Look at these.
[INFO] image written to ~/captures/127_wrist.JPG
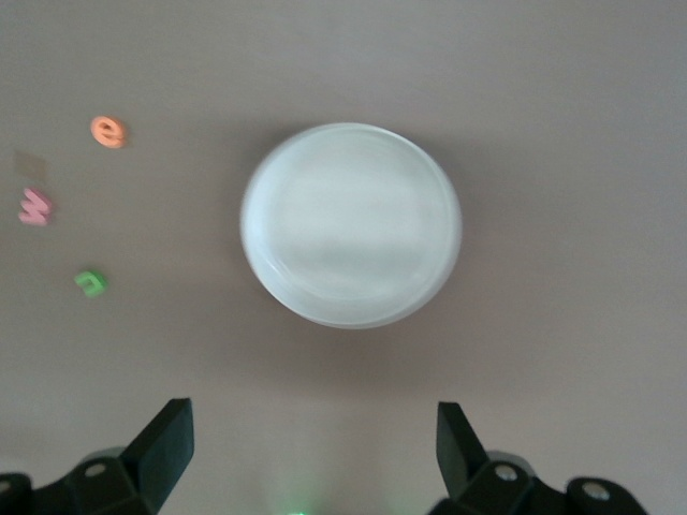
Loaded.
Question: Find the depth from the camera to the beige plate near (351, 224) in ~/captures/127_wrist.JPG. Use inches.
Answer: 16 inches

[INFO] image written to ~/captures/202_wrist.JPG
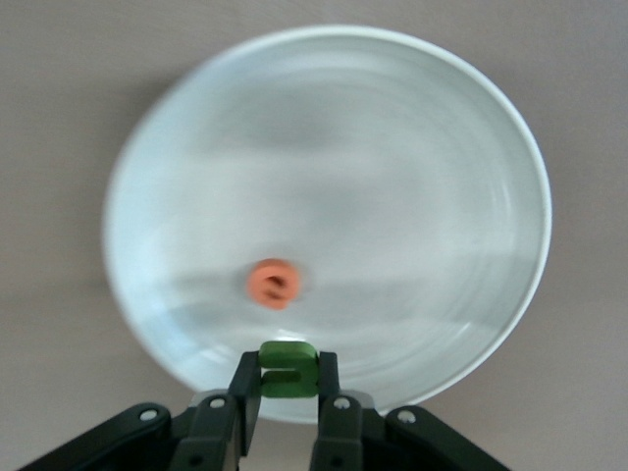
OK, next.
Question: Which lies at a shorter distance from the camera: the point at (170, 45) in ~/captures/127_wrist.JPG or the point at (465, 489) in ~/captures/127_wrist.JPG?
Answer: The point at (465, 489) in ~/captures/127_wrist.JPG

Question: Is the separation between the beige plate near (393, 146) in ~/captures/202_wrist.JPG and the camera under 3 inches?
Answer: No

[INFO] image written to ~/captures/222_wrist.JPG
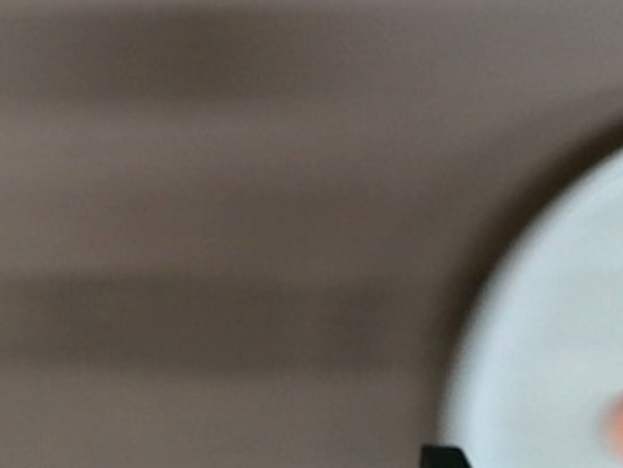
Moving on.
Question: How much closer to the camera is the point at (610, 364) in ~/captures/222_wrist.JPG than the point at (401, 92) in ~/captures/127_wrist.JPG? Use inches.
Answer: 3 inches

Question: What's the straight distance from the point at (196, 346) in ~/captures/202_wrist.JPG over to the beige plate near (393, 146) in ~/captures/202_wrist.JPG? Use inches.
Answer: 6 inches

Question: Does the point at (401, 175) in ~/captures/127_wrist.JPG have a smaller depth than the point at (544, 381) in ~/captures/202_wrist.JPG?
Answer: No

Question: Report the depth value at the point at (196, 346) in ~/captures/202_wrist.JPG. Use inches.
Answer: 8 inches

